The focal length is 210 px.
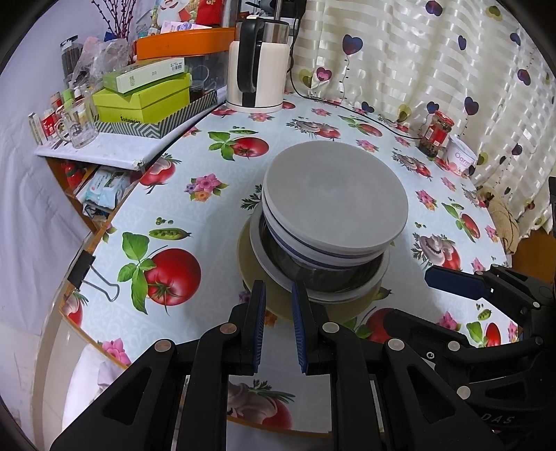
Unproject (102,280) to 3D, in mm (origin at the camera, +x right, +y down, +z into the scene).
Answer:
(-204, 56, 185)

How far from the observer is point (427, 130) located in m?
0.43

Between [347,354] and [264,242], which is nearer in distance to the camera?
[347,354]

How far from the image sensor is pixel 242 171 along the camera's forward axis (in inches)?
12.15

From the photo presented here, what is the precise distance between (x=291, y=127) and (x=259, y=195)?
0.733ft

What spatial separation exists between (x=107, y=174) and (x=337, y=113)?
2.600 ft

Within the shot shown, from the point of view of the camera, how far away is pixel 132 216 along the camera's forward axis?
0.790ft

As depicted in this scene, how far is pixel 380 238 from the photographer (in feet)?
0.40

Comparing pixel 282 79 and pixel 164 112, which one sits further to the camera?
pixel 282 79

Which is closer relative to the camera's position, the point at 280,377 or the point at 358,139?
the point at 280,377

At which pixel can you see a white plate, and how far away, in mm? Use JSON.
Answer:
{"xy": [350, 297], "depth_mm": 151}

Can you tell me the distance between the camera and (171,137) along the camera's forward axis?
369mm

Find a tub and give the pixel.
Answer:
(460, 159)

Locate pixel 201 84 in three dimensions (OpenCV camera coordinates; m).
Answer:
(-0.194, -0.384, 0.430)

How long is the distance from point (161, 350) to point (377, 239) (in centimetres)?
12.8

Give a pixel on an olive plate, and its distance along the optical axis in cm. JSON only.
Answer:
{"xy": [250, 264], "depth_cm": 18.9}

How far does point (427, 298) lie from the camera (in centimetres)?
21.9

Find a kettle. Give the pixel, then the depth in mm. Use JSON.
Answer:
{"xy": [258, 80], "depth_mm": 375}

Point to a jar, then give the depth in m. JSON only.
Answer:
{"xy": [435, 133], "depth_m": 0.411}

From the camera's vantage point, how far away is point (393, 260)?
0.809 feet

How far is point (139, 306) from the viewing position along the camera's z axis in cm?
17.9

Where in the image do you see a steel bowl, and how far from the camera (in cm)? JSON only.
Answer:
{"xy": [313, 273], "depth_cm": 15.7}

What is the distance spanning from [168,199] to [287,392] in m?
0.27
